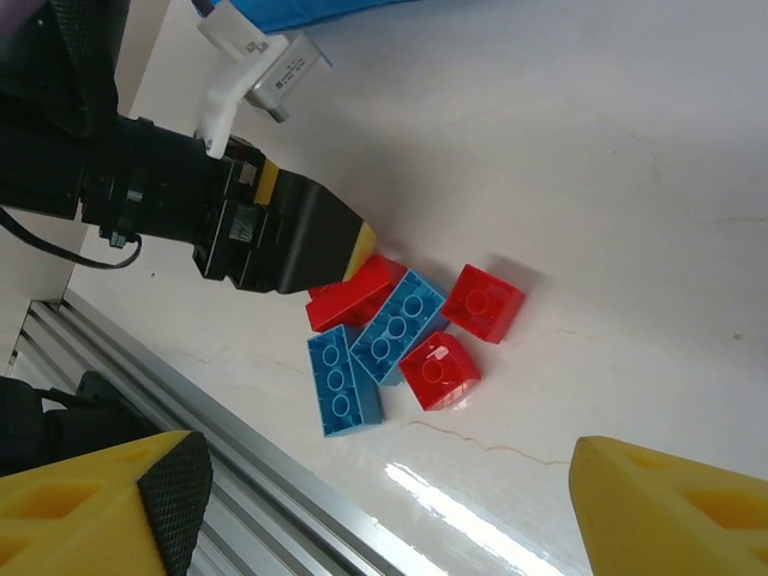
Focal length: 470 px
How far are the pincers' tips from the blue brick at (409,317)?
It measures 7.0 inches.

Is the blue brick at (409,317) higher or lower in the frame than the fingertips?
The blue brick at (409,317) is higher in the frame.

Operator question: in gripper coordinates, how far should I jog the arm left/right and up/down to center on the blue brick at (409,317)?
Move 0.5 inches right and 2.5 inches down.

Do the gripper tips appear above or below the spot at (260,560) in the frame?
In the frame, the gripper tips are above the spot at (260,560).

